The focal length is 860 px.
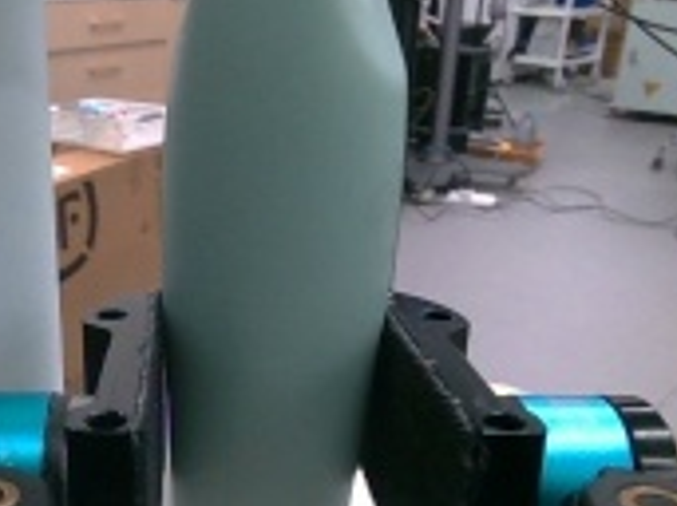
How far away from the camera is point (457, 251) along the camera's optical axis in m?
3.09

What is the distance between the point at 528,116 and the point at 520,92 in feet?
3.11

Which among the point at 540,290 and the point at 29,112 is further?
the point at 540,290

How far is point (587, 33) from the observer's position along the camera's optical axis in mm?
6266

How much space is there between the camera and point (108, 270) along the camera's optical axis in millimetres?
1991

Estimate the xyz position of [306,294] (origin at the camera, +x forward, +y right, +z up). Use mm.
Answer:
(90, -4, -4)

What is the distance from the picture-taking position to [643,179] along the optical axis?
4.09 meters

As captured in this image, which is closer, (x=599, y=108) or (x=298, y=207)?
(x=298, y=207)

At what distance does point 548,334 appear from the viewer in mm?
2500

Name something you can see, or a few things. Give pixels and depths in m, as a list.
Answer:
- whisk handle [275, 341]: 0.090 m

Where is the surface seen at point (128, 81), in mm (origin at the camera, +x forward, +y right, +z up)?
(3006, -743, 607)

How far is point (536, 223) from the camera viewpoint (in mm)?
3411

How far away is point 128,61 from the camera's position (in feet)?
9.80

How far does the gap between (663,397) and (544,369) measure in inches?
10.76

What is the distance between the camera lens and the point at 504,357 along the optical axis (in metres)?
2.34

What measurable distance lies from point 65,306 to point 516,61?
487.1 cm

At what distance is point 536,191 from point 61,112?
232.8 centimetres

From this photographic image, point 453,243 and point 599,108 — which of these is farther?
point 599,108
